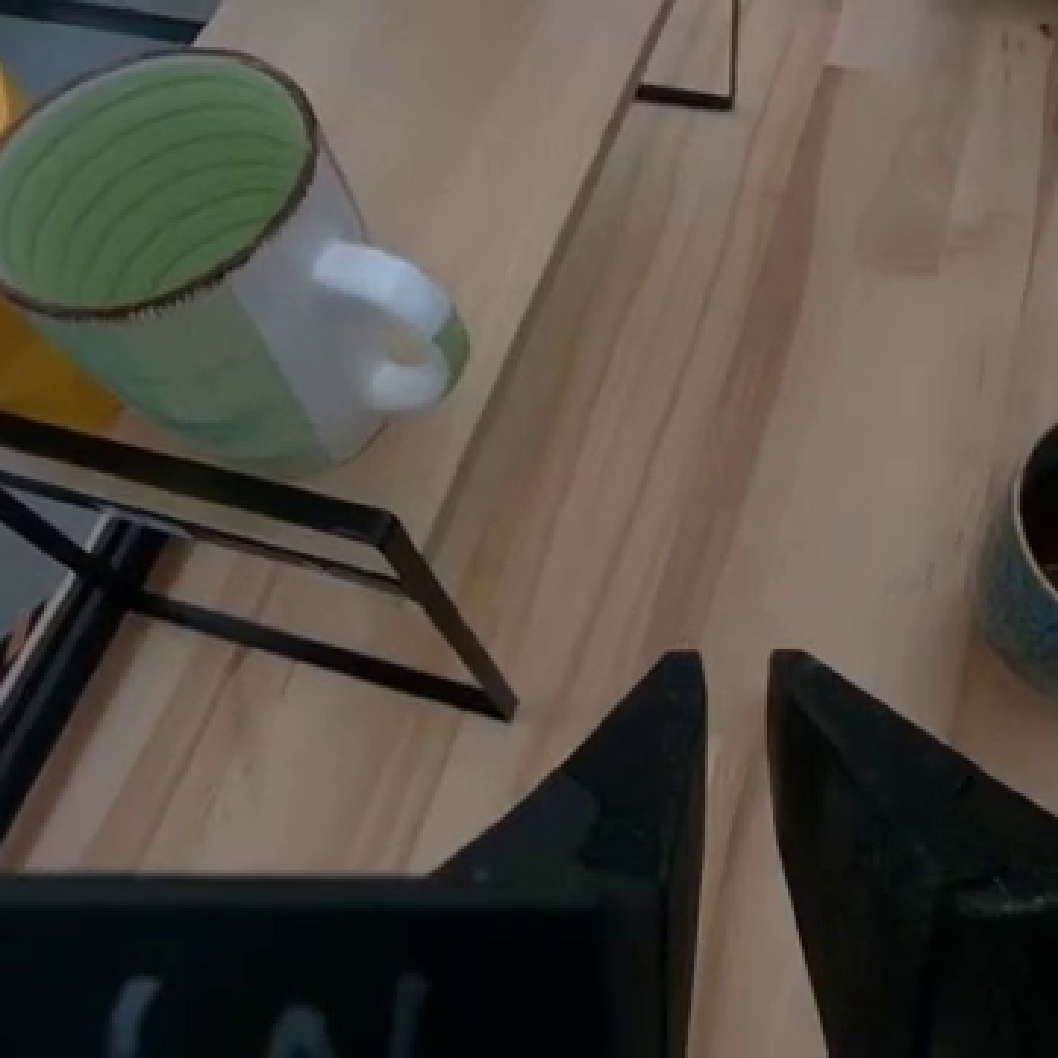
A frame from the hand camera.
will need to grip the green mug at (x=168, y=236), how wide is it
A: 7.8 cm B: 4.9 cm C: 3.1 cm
A

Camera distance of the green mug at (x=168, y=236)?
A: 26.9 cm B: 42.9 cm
A

